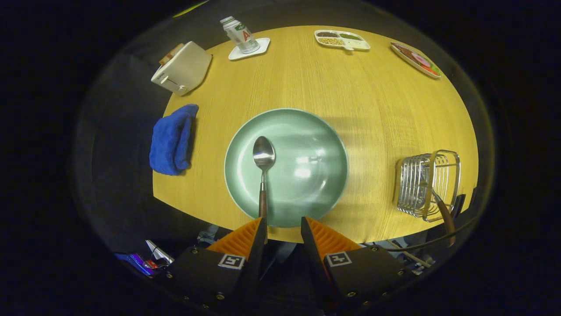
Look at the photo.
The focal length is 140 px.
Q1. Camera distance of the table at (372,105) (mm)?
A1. 206 mm.

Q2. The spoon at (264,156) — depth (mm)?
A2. 224 mm.

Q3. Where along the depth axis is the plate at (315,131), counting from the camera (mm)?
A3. 215 mm.

